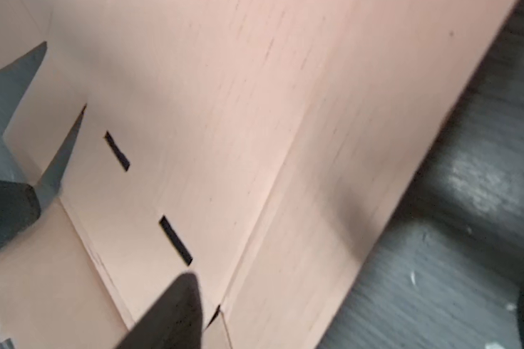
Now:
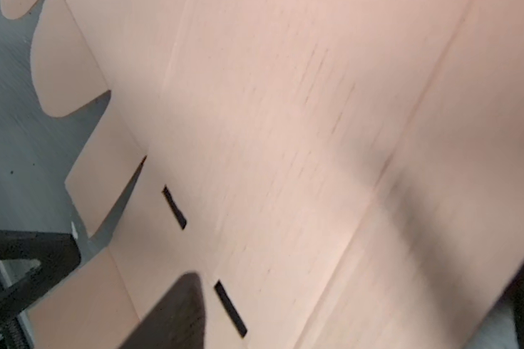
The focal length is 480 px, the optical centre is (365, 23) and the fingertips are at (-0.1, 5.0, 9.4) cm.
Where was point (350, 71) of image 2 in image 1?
out of view
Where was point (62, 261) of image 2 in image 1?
[19, 214]
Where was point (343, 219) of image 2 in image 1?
[278, 138]
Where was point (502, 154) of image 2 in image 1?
[413, 55]
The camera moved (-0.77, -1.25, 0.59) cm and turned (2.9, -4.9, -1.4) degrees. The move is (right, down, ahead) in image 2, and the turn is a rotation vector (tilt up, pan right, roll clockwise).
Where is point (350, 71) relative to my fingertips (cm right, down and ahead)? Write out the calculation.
Same point in image 1: out of view, so can't triangulate
Depth ≈ 12.1 cm
Right of the camera = (x - centre x) * depth / focal length = (350 - 365) * 12.1 / 480 = -0.4 cm
Down from the camera = (y - centre y) * depth / focal length = (71 - 23) * 12.1 / 480 = 1.2 cm
From the fingertips = (right, down, depth) - fingertips = (-0.4, 1.2, 12.1) - (-0.1, 5.0, 9.4) = (-0.3, -3.8, 2.7) cm
Between the fingers? no
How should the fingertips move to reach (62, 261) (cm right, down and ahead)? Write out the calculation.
Same point in image 1: (19, 214)
Lens distortion: small, but non-square pixels can throw off triangulation
Depth ≈ 21.9 cm
Right of the camera ≈ -13.8 cm
Down from the camera ≈ 10.2 cm
From the fingertips = (right, down, depth) - fingertips = (-13.8, 10.2, 21.9) - (-0.1, 5.0, 9.4) = (-13.7, 5.2, 12.5) cm
Between the fingers? no
